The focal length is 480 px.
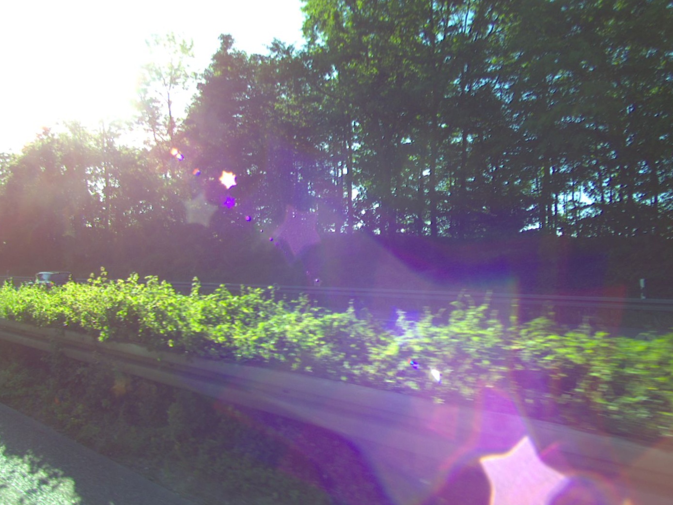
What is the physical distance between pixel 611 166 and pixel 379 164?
10147 mm

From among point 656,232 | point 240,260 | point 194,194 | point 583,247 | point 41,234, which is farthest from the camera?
point 41,234

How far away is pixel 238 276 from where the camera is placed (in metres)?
29.2

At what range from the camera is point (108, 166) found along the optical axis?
4314cm

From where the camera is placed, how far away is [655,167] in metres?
17.3

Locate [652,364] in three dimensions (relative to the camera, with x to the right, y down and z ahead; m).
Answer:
(5.36, 1.86, 8.81)

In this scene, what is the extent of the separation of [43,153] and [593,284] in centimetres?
4239

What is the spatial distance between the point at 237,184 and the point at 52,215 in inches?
905

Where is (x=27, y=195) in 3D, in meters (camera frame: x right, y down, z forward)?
(-28.15, -5.10, 41.71)

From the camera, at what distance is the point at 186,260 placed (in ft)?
106

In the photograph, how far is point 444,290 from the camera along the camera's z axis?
21015 mm

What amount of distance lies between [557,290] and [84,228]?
146ft

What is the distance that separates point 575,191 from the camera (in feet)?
59.8

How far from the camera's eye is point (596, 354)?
9.84 m

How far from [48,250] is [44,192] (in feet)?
23.8

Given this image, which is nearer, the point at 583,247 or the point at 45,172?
the point at 583,247

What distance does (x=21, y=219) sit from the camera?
4242 centimetres

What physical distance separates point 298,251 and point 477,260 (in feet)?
38.5

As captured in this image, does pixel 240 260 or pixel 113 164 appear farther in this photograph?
pixel 113 164

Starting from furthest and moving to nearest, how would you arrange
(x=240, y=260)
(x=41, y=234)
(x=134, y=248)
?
(x=41, y=234), (x=134, y=248), (x=240, y=260)

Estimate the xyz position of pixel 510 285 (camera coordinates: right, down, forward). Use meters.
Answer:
(6.75, 1.27, 19.71)

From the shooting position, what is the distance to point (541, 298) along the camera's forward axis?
1551cm

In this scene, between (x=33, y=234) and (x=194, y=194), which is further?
(x=33, y=234)
